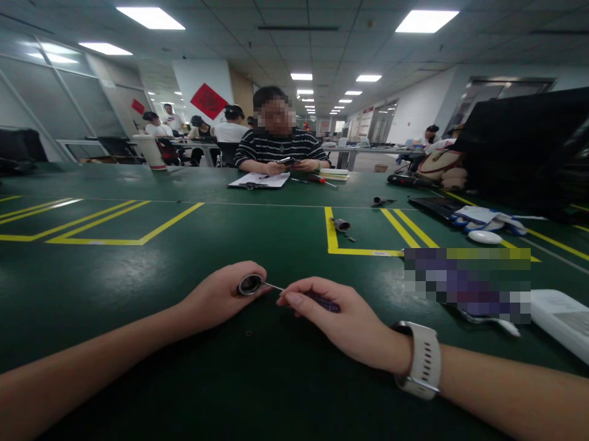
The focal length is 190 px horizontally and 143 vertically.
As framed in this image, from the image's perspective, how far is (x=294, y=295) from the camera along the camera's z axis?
19.9 centimetres

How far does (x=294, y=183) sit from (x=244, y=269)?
2.116 ft

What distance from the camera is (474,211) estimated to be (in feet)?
1.578

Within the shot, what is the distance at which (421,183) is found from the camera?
0.777 meters

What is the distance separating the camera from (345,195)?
696mm

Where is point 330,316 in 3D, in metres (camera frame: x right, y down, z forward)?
(0.034, 0.118, 0.176)

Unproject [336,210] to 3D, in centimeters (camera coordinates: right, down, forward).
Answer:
(13.3, -4.2, 59.7)

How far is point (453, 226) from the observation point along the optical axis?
0.470 meters

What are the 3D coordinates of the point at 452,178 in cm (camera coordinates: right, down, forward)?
(64.0, -22.3, 73.6)

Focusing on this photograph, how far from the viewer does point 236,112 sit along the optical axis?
222.2 centimetres

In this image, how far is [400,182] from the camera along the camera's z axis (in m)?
0.816

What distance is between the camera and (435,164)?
2.702ft

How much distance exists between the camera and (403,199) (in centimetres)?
66.5
